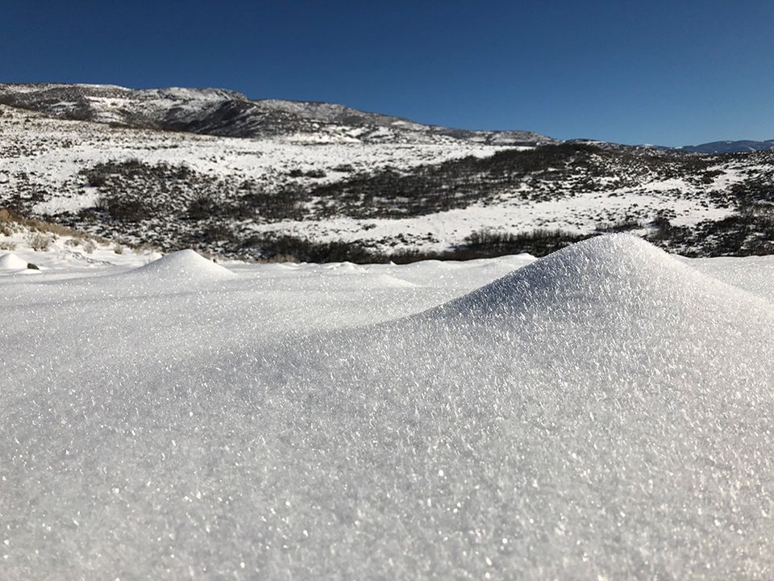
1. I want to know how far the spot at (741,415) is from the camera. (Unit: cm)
About 38.0cm.
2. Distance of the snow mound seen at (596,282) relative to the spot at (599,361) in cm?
About 11.2cm.
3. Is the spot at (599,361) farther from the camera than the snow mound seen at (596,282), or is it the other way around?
The snow mound seen at (596,282).
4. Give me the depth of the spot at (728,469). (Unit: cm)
About 34.9cm.
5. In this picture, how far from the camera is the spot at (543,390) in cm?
About 40.8cm.
